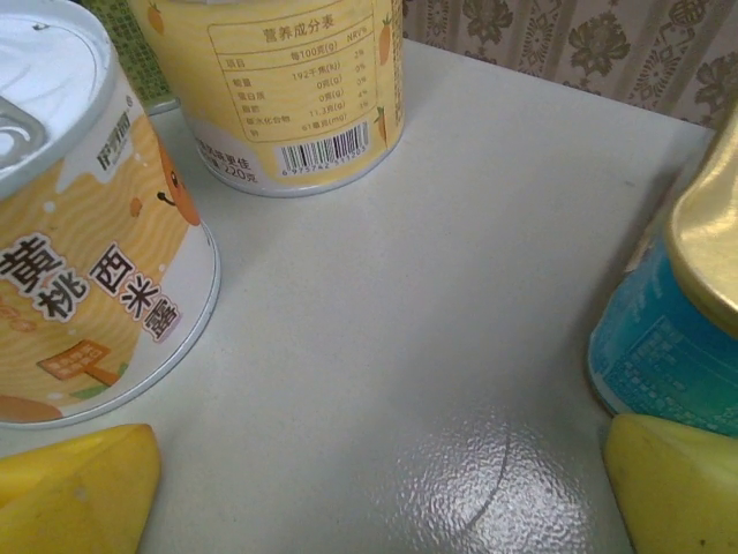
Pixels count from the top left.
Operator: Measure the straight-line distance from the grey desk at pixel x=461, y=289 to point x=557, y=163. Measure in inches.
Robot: Roughly 2.3 in.
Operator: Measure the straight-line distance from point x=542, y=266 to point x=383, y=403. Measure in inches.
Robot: Roughly 2.3 in.
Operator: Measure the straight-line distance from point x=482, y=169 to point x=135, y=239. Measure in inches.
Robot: Roughly 4.0 in.
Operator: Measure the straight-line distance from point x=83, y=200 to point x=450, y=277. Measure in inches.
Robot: Roughly 3.4 in.
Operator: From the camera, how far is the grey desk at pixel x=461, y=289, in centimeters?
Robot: Approximately 12.0 cm.
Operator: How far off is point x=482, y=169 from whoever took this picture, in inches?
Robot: It's roughly 5.7 in from the lens.
